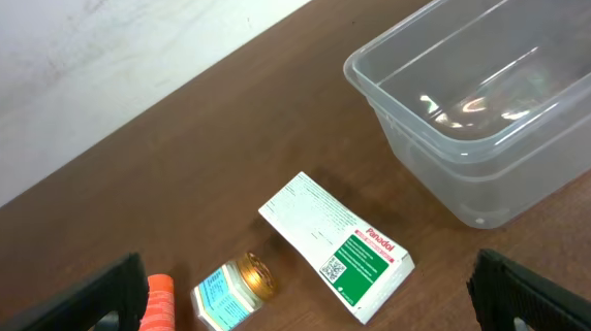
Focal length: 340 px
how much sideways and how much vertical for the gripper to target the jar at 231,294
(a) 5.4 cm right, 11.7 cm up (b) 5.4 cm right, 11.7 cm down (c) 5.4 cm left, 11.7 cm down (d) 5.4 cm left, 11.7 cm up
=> (c) 5.4 cm left, 11.7 cm down
